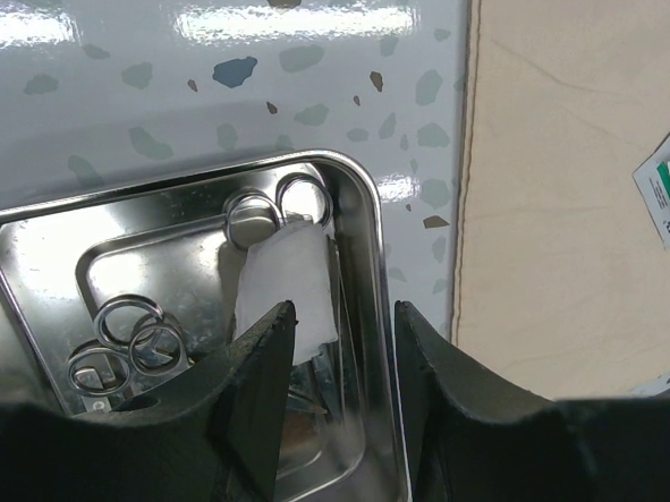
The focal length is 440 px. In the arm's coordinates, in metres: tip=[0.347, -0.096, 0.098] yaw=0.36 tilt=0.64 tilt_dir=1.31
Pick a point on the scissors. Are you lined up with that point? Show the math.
Scissors: pixel (142, 360)
Going straight down, the gripper lands at: (292, 240)
Error right in the picture ~ -0.073 m
Error up in the picture ~ -0.056 m
Picture right, in the arm's axes = (cos(yaw), sin(yaw)) = (cos(0.36), sin(0.36)) = (0.936, 0.352)
Picture up, in the arm's axes = (-sin(yaw), cos(yaw)) = (-0.352, 0.936)
Move = error right * picture right + error up * picture up = -0.073 * (0.936, 0.352) + (-0.056) * (-0.352, 0.936) = (-0.049, -0.078) m
Goal = tip + move = (0.347, -0.096) + (-0.049, -0.078) = (0.298, -0.174) m
Distance to move = sqrt((-0.049)**2 + (-0.078)**2) = 0.092 m
Lined up (within 0.02 m)? 0.092 >= 0.02, so no
